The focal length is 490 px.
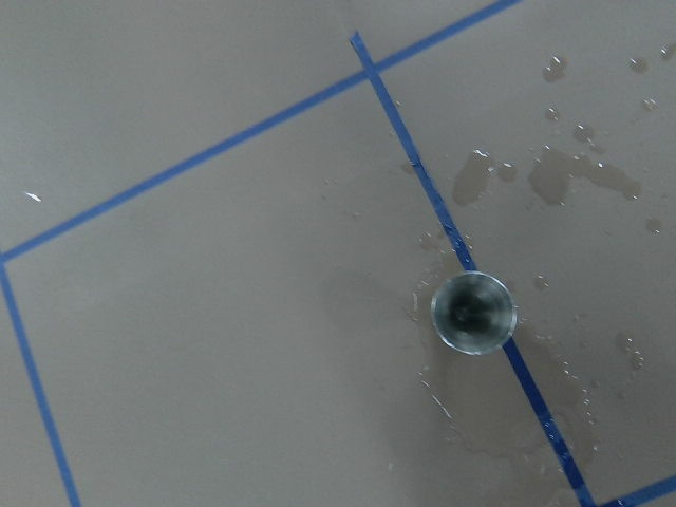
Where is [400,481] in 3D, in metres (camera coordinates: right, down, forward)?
(0.050, 0.181, 0.394)

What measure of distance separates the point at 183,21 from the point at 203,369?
0.332 metres

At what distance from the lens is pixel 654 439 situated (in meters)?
0.368

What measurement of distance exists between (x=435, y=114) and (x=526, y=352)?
0.212 meters

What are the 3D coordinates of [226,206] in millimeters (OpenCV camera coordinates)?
(-102, -45, 447)

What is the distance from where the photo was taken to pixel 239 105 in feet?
1.497

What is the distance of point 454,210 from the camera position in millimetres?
413

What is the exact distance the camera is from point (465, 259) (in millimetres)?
407

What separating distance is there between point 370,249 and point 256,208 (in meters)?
0.110

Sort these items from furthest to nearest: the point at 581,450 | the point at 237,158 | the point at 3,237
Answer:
the point at 3,237 → the point at 237,158 → the point at 581,450

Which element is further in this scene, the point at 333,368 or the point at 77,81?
the point at 77,81

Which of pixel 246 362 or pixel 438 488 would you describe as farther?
pixel 246 362

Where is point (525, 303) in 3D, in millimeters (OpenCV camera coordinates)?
(150, 38, 395)

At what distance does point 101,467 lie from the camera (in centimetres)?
43.7

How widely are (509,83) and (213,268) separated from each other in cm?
30.3

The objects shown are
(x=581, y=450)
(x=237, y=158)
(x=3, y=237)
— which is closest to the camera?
(x=581, y=450)

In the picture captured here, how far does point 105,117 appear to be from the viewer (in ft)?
1.567

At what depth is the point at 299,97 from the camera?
1.469 ft

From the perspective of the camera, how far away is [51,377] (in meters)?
0.456

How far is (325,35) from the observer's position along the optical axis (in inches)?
17.74

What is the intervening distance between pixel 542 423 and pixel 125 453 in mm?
355

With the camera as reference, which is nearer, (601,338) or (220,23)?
(601,338)

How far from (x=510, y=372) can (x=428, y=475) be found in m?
0.105
